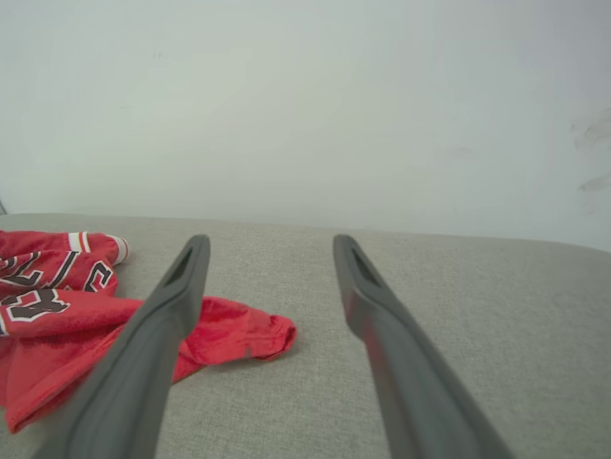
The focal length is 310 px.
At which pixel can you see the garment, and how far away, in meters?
(40, 345), 0.205 meters

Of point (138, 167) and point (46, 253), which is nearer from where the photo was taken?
point (46, 253)

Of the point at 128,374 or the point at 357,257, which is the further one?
the point at 357,257

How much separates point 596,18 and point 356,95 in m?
0.330

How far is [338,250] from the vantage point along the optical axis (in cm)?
10.1

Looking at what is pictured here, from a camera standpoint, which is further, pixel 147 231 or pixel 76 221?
pixel 76 221

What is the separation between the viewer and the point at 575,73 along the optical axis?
46.8cm

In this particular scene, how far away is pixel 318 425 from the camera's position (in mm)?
205

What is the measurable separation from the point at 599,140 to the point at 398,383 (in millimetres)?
639

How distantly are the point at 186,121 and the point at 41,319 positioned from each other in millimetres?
475

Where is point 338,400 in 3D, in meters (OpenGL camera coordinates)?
(0.023, -0.120, -0.220)

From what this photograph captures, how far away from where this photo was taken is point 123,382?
0.057 m

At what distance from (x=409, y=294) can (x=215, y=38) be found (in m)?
0.503

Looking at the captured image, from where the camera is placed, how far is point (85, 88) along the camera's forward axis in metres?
0.580

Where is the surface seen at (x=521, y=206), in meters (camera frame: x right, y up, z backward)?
(0.370, 0.040, -0.570)

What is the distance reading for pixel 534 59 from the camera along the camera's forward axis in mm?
467

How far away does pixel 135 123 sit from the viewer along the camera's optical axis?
60.1 centimetres

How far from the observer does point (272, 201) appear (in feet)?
2.094
